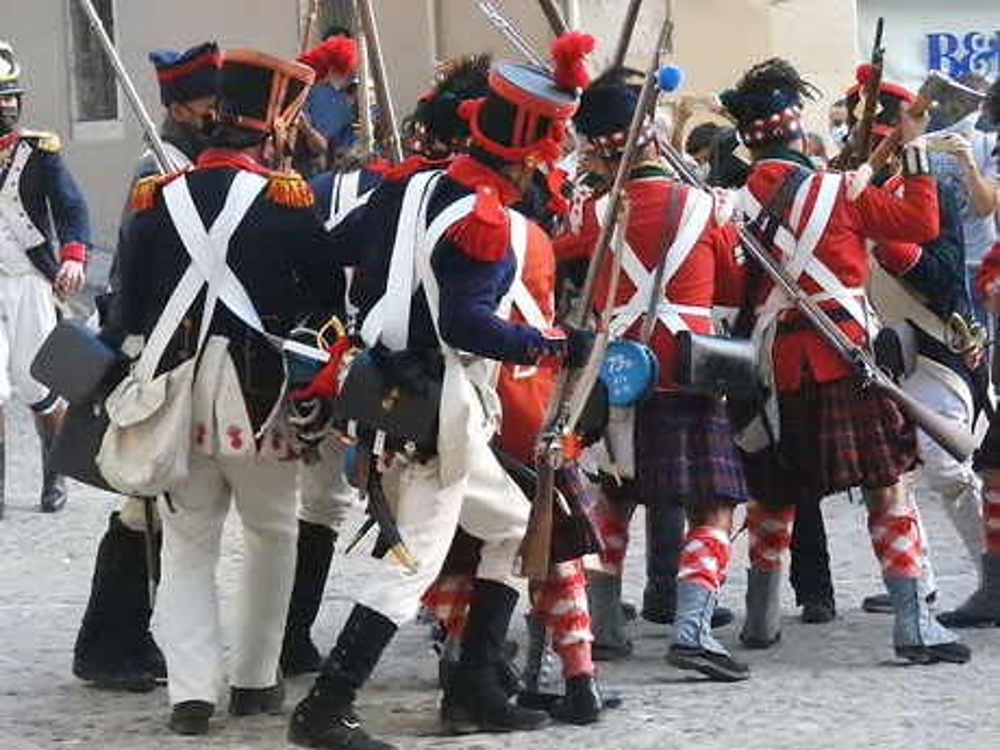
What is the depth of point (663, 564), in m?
13.936
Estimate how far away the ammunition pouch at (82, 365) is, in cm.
1230.0
